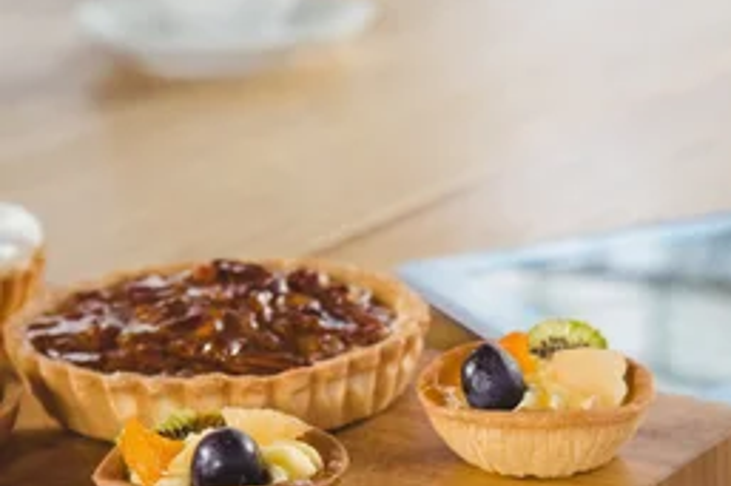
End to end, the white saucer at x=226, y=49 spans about 0.13 m.
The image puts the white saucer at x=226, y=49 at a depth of 1.62 m.
